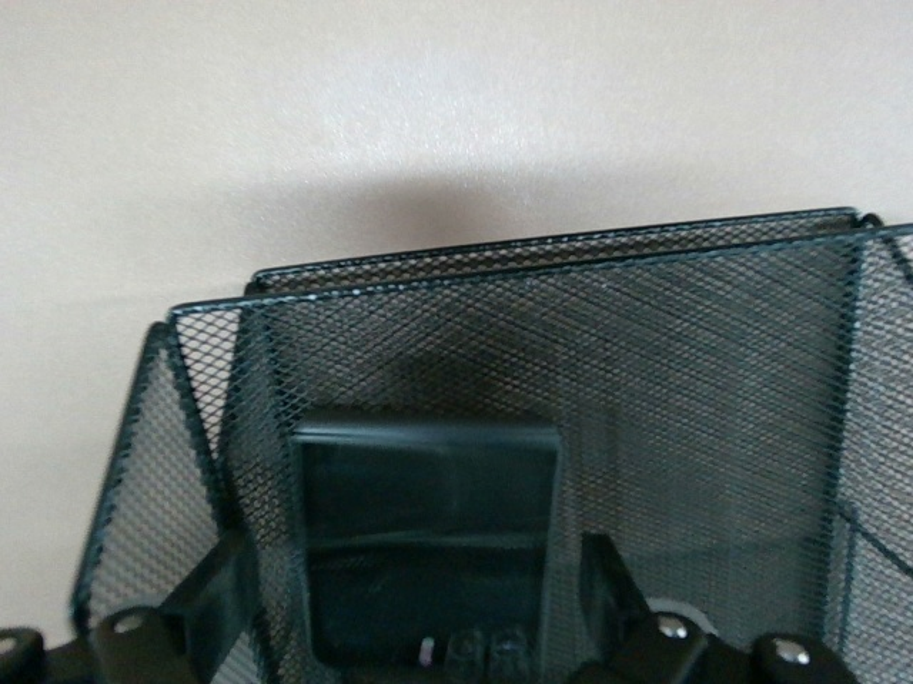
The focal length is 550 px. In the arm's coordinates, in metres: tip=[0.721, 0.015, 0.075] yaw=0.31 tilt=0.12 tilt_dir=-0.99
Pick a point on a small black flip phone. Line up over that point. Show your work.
Small black flip phone: at (427, 527)
Going straight down, the gripper lands at: (423, 540)
Error right in the picture ≈ 0.001 m
Error up in the picture ≈ 0.004 m
Picture right, in the arm's axes = (cos(yaw), sin(yaw)) = (cos(0.31), sin(0.31)) = (0.952, 0.305)
Picture up, in the arm's axes = (-sin(yaw), cos(yaw)) = (-0.305, 0.952)
Move = error right · picture right + error up · picture up = 0.001 · (0.952, 0.305) + 0.004 · (-0.305, 0.952) = (0.000, 0.004) m
Goal = tip + move = (0.721, 0.015) + (0.000, 0.004) = (0.721, 0.019) m
Length of the move = √(0.000² + 0.004²) = 0.004 m
Lined up before the move (within 0.02 m)? 0.004 < 0.02, so yes
